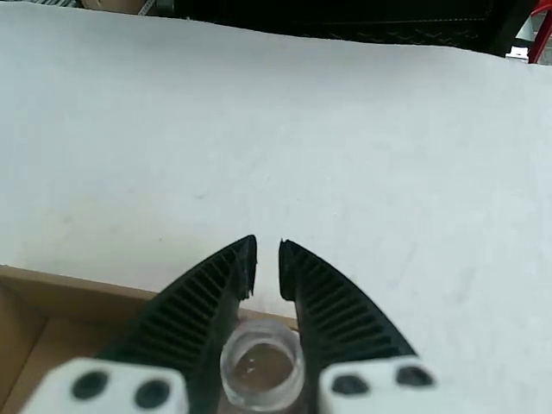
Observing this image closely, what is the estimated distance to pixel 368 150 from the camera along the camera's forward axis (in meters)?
0.288

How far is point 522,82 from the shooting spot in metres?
0.337

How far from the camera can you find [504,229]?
24.8 cm

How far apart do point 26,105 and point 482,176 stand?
352 mm

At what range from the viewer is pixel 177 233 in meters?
0.245

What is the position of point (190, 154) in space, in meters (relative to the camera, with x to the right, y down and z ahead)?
(-0.068, -0.038, 0.284)

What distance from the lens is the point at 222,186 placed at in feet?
0.877

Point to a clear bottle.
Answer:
(260, 373)

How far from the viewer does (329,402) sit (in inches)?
2.93

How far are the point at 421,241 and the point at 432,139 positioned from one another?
9.3cm

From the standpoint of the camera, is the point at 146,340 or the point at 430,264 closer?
the point at 146,340

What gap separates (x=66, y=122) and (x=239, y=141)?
13.4cm

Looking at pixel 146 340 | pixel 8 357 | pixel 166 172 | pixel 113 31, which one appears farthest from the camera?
pixel 113 31

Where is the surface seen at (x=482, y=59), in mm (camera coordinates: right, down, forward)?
(182, -135, 357)

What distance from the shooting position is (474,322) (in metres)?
0.213

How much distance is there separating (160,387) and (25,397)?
0.165 metres

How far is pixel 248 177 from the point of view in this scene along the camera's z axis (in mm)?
273

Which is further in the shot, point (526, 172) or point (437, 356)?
point (526, 172)
